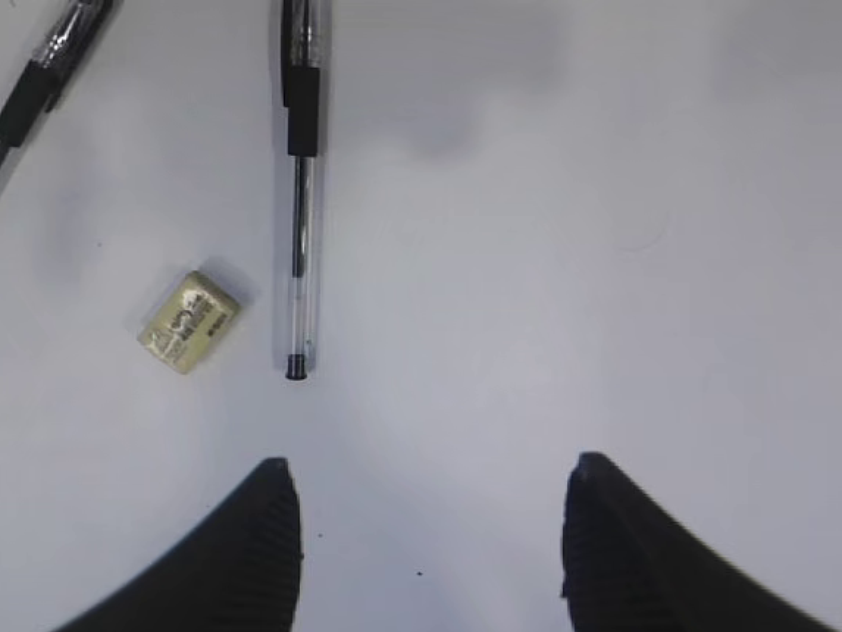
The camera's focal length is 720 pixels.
Can you estimate how wide the eraser seen at [188, 319] actually is, in centimetres? Digits only.
2.4
In the real world, how long is the eraser seen at [188, 319], in centimetres? Digits only.
3.4
Please tell me the depth of the eraser seen at [188, 319] as seen from the camera. Report lengths in centimetres. Digits only.
26.2
